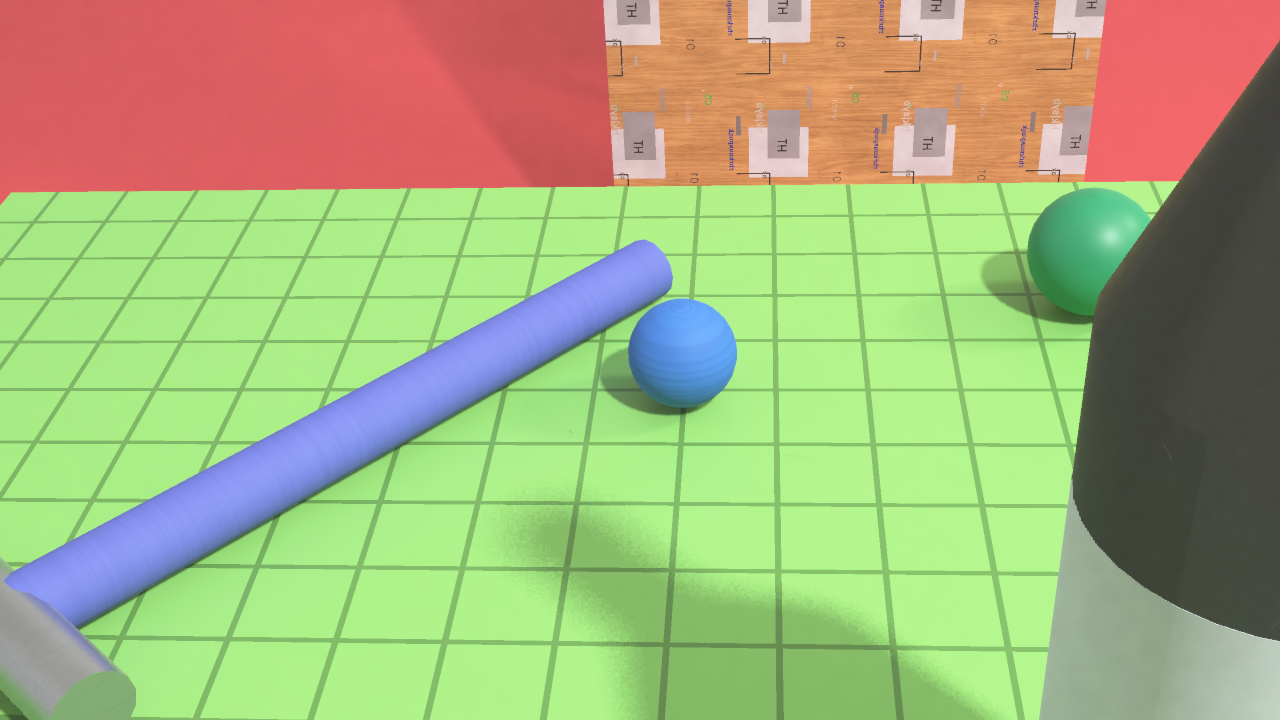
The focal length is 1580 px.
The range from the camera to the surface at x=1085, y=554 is 28.7 cm.
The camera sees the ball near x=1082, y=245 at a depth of 59.3 cm.
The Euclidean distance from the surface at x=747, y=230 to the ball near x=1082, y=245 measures 15.6 cm.
